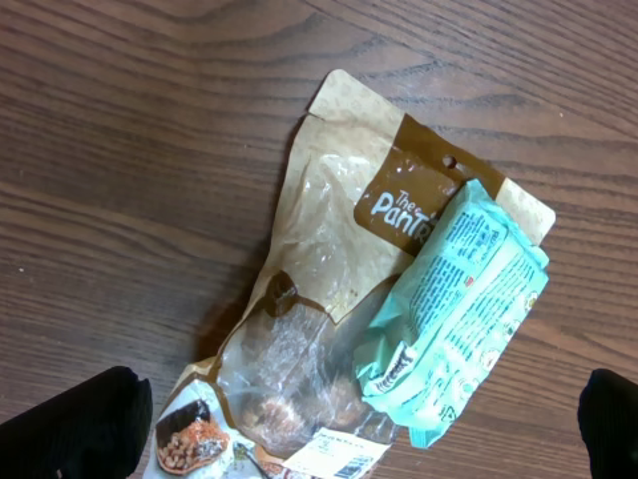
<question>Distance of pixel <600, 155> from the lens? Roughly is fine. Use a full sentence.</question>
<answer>Measured from the camera, pixel <600, 155> is 24 centimetres away.</answer>
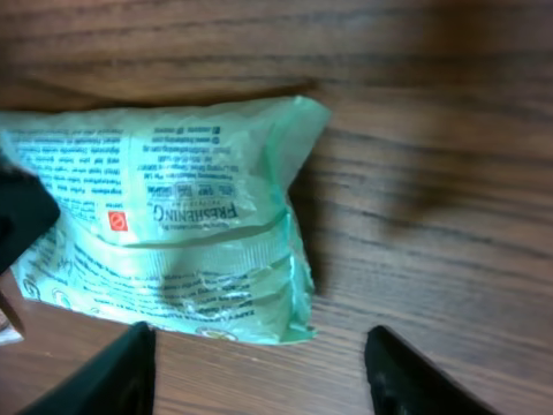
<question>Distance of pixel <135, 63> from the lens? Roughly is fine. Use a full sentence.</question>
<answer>Measured from the camera, pixel <135, 63> is 10 centimetres away.</answer>
